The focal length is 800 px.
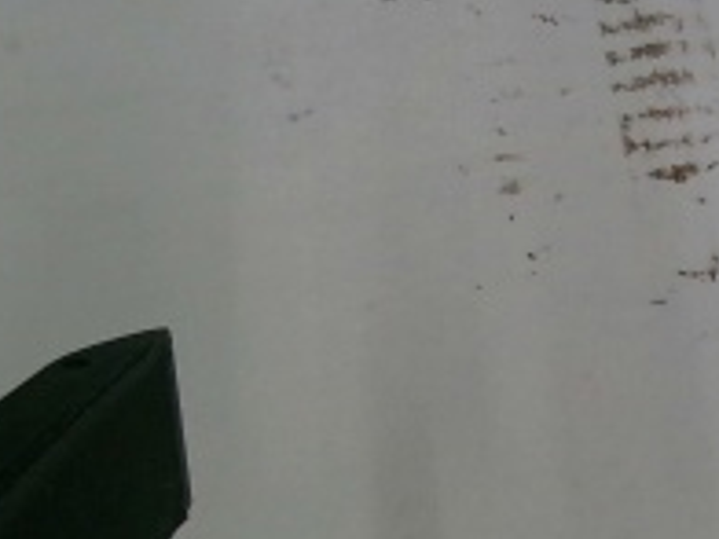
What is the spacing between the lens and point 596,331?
0.230 m

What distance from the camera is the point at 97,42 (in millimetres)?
261

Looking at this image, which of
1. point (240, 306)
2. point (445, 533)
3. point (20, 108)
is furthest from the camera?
point (20, 108)

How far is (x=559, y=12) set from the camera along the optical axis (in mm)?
264

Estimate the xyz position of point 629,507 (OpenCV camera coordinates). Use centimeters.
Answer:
(7.6, 6.7, 21.4)

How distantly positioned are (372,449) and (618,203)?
10.7 cm

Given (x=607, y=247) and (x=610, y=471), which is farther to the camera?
(x=607, y=247)

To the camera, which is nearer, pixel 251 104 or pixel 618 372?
pixel 618 372

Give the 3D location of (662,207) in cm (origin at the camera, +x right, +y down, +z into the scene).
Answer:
(9.6, -2.0, 24.2)

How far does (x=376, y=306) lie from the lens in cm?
23.3

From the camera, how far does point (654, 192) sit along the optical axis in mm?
244

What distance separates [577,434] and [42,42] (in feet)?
0.651

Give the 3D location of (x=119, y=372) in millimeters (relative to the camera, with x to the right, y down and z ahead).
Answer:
(-24, 11, 86)

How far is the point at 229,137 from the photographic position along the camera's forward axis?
251 millimetres

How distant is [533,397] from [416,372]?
0.035 metres

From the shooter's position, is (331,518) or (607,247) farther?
(607,247)

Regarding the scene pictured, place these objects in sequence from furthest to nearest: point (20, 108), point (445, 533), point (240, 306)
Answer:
point (20, 108) > point (240, 306) > point (445, 533)

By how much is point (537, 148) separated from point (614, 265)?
1.76 inches

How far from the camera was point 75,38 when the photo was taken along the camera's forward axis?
26.2 cm

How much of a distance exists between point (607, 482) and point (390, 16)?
0.161 m

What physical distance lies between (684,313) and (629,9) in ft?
0.354

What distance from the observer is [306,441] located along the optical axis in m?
0.222

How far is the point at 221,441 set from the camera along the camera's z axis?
0.222m
